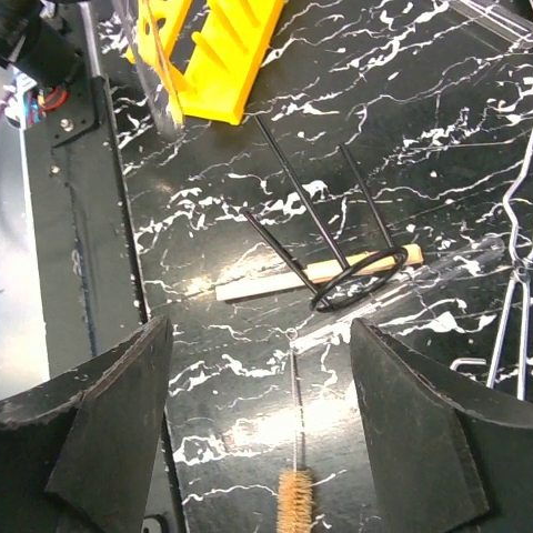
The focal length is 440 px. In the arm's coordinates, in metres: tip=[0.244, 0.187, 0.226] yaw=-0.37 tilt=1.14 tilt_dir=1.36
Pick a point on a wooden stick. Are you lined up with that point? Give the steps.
Wooden stick: pixel (274, 283)
Spot straight below the gripper: (353, 356)
Error right in the picture ≈ -0.063 m
Error up in the picture ≈ 0.063 m
Picture right, in the arm's axes = (cos(yaw), sin(yaw)) = (cos(-0.37), sin(-0.37)) = (0.932, -0.362)
Picture up, in the arm's axes = (-sin(yaw), cos(yaw)) = (0.362, 0.932)
Move = error right × picture right + error up × picture up = -0.063 × (0.932, -0.362) + 0.063 × (0.362, 0.932) = (-0.036, 0.082) m
Target = tip + move = (0.244, 0.187) + (-0.036, 0.082) = (0.208, 0.269) m
Length of the move = √((-0.036)² + 0.082²) = 0.090 m
Lined up (within 0.02 m)? 0.090 ≥ 0.02, so no
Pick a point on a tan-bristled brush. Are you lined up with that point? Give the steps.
Tan-bristled brush: pixel (297, 482)
Spot straight below the gripper: (353, 356)
Error right in the picture ≈ -0.046 m
Error up in the picture ≈ -0.095 m
Picture right, in the arm's axes = (cos(yaw), sin(yaw)) = (cos(-0.37), sin(-0.37)) = (0.932, -0.362)
Picture up, in the arm's axes = (-sin(yaw), cos(yaw)) = (0.362, 0.932)
Move = error right × picture right + error up × picture up = -0.046 × (0.932, -0.362) + (-0.095) × (0.362, 0.932) = (-0.077, -0.072) m
Target = tip + move = (0.244, 0.187) + (-0.077, -0.072) = (0.167, 0.115) m
Length of the move = √((-0.077)² + (-0.072)²) = 0.105 m
Lined up (within 0.02 m)? 0.105 ≥ 0.02, so no
